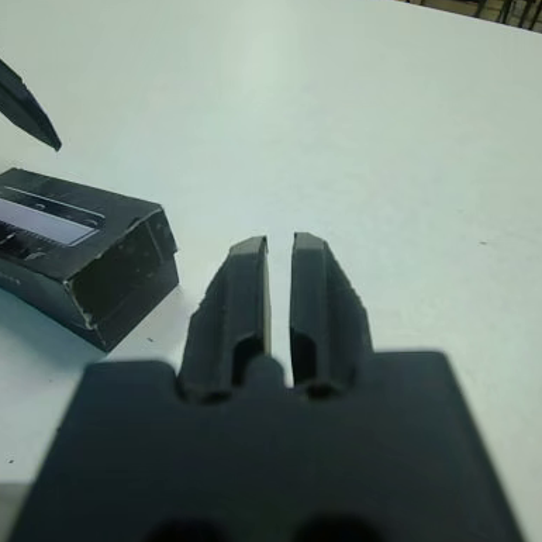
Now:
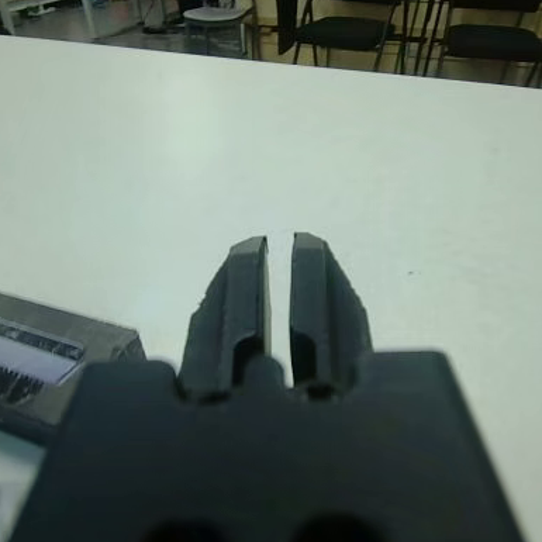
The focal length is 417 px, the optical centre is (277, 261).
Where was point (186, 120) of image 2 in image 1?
[262, 44]
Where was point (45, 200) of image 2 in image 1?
[110, 107]
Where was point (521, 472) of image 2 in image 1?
out of view
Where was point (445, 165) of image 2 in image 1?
[541, 132]
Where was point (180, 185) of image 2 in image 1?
[247, 111]
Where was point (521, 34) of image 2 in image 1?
out of view
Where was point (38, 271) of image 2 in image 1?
[95, 175]
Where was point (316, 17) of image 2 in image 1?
out of view
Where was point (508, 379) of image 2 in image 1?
out of view
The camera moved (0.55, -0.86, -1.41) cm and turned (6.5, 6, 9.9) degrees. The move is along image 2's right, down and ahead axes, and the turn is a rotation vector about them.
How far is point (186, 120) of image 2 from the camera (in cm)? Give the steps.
In image 1: (262, 44)
Lens distortion: small
Without the rotation = (262, 44) rotated by (-6.5, -6, -9.9) degrees = (188, 108)
Parallax in y = 108 - 120 = -12 px
Pixels from centre = 108 - 261 = -153 px
Depth = (focal length * move down - pixels from centre * move ahead) / parallax = (417 * (-0.86) - (-153) * (-1.41)) / (-12) = (-358.62 - 215.73) / (-12) = -574.35 / (-12) = 47.9 cm
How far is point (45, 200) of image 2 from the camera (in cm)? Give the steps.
In image 1: (110, 107)
Lens distortion: small
Without the rotation = (110, 107) rotated by (-6.5, -6, -9.9) degrees = (42, 187)
Parallax in y = 187 - 200 = -13 px
Pixels from centre = 187 - 261 = -74 px
Depth = (focal length * move down - pixels from centre * move ahead) / parallax = (417 * (-0.86) - (-74) * (-1.41)) / (-13) = (-358.62 - 104.34) / (-13) = -462.96 / (-13) = 35.6 cm
